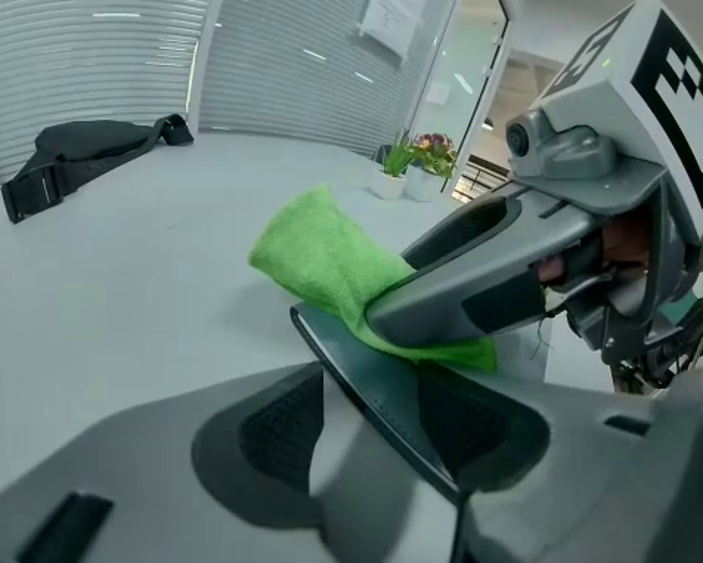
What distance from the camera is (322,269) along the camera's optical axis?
110 mm

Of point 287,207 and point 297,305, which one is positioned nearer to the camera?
point 287,207

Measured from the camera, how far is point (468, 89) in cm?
126.5

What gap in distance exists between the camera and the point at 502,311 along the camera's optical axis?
0.084m

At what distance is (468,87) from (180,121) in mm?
2000

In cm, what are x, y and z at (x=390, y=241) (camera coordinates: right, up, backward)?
(4.6, 4.7, -25.8)

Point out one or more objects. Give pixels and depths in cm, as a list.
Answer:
- thin dark slab [381, 399]: 10.0 cm

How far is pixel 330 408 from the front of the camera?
10.4cm

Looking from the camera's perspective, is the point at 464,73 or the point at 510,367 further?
the point at 464,73

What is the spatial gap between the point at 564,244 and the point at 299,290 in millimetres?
122

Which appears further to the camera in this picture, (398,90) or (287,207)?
(398,90)

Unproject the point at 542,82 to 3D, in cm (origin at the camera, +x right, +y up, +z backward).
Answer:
(288.3, 295.3, -184.2)

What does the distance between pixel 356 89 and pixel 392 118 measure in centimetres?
30.7

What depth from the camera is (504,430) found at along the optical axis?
0.120 feet

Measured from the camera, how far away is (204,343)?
0.360ft

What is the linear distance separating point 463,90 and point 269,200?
1.957 meters

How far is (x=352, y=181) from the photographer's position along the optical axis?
43.9 centimetres

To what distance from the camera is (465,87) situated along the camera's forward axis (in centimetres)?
124.0
